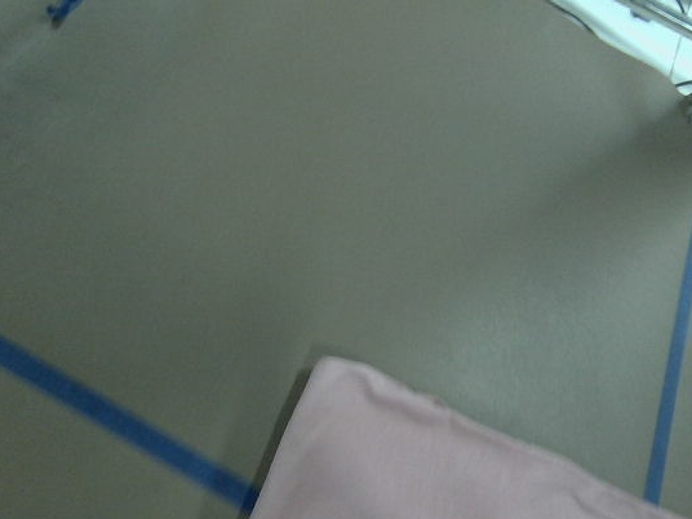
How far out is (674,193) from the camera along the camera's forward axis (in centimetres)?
41.4

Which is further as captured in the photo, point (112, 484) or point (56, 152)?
point (56, 152)

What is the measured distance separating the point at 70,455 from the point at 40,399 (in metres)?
0.026

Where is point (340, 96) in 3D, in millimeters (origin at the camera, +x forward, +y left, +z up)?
(360, 3, 97)

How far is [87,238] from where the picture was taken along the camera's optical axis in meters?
0.280

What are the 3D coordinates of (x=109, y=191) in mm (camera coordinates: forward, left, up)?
(294, 113, 32)

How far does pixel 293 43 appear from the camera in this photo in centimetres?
36.7

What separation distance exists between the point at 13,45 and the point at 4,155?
2.55 inches

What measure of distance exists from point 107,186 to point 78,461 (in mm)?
128

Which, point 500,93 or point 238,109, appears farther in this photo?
point 500,93

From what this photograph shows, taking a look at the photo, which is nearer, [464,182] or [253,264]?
[253,264]

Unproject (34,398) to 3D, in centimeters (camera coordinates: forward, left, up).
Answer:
(24.6, 12.6, -5.6)

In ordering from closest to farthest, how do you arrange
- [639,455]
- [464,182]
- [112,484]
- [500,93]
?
[112,484] < [639,455] < [464,182] < [500,93]

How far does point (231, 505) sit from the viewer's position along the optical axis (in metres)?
0.250

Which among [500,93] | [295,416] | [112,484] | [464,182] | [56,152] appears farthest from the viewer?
[500,93]

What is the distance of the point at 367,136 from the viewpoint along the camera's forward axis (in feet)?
1.161

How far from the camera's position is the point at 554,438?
0.306 m

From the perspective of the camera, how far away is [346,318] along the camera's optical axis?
0.301 m

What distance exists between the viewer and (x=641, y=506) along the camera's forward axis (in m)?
0.304

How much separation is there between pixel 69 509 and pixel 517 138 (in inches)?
12.64

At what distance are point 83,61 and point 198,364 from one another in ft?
0.564

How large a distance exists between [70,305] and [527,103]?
30.7 cm

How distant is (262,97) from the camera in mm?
343
